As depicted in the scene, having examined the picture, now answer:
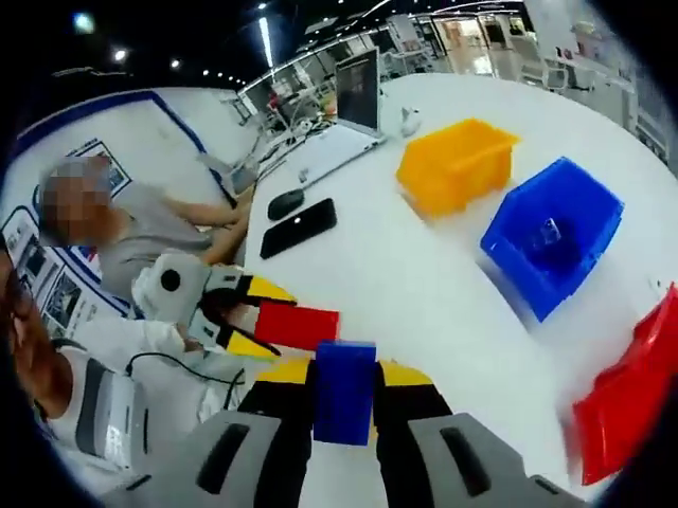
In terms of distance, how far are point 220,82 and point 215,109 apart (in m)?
1.158

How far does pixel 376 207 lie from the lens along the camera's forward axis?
371 mm

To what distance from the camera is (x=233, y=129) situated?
4.237 metres

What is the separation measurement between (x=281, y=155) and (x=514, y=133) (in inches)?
33.30

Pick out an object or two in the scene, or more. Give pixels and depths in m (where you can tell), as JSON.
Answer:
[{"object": "white table", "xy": [424, 275], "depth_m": 0.256}, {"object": "phone", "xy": [299, 227], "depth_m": 0.418}, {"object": "person", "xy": [138, 228]}, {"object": "red bin", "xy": [629, 393]}, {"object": "mouse", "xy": [284, 202], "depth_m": 0.482}, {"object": "blue block", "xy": [344, 387], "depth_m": 0.096}]

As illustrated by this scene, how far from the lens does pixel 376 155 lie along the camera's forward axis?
487 mm

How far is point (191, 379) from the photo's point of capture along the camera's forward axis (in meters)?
0.354

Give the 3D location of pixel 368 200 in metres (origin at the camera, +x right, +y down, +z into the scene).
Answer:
(0.043, -0.099, 0.393)

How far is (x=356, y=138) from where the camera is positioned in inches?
22.55

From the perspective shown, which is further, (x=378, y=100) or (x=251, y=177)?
(x=251, y=177)

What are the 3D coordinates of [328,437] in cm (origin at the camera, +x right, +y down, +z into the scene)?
(-0.8, 9.8, 9.0)

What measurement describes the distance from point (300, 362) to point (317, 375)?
0.011 metres

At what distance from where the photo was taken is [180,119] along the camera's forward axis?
2.269 meters

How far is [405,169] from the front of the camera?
1.069 ft

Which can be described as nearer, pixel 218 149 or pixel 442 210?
pixel 442 210

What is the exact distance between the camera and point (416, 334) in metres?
0.218

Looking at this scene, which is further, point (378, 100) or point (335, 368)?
point (378, 100)

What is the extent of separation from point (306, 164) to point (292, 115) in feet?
2.019
